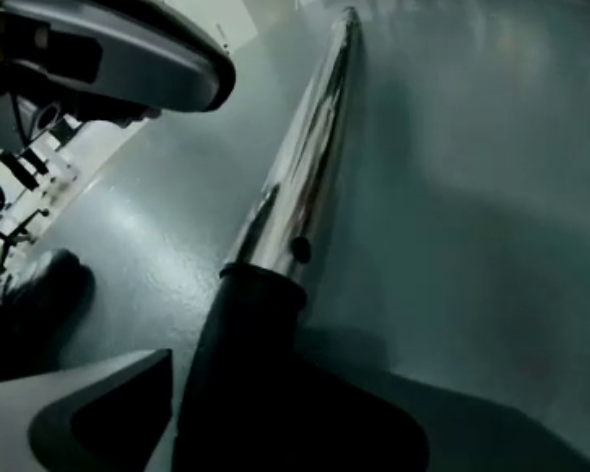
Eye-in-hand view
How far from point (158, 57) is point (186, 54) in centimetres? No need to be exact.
1

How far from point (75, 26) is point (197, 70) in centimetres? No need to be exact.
6

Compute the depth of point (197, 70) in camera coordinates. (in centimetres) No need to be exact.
8

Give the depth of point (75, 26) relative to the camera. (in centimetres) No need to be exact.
5

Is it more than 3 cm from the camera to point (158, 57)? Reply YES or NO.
YES

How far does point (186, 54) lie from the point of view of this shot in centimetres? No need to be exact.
8

